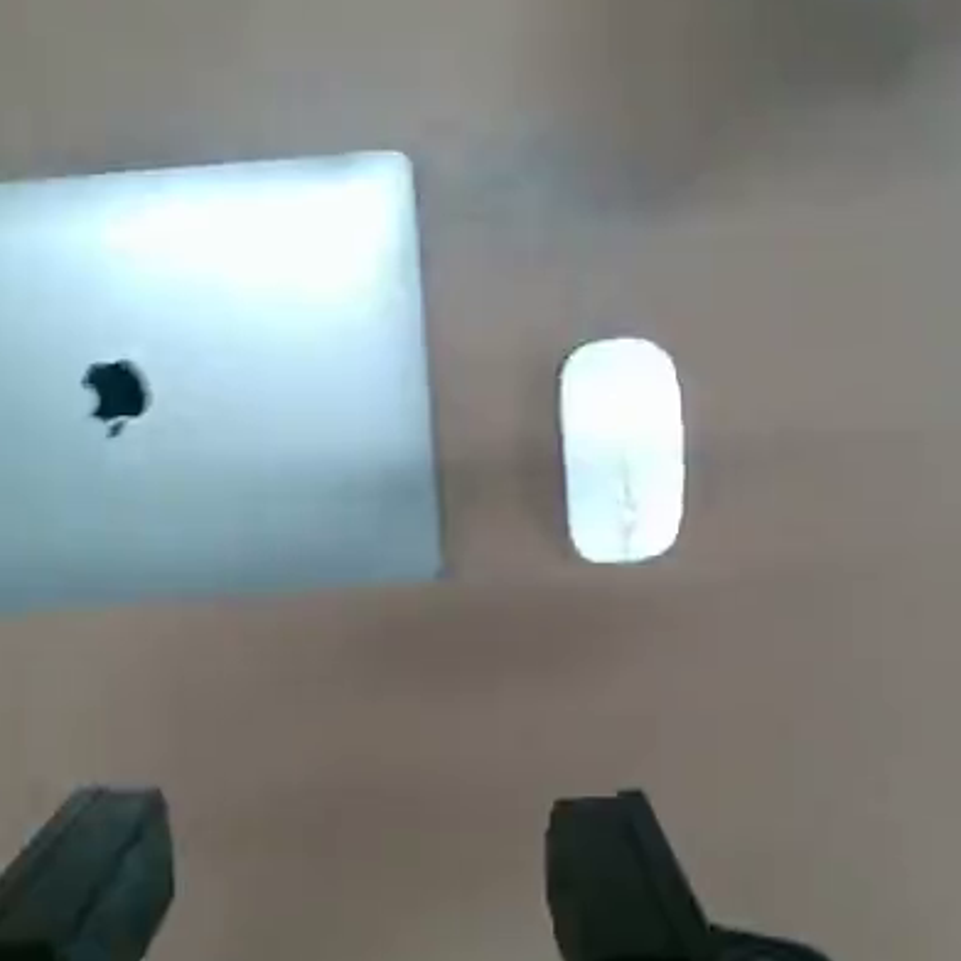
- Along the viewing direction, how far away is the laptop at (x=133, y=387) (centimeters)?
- Roughly 46.8 cm from the viewpoint.
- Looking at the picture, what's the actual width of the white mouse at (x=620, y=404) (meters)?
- Around 0.060 m, I'd say.
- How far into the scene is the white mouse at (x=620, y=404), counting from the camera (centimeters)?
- 46.6 cm.
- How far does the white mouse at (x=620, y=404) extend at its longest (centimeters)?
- It's about 11.1 cm long.
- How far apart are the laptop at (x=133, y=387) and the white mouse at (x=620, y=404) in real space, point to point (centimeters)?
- Around 23.9 cm, point to point.
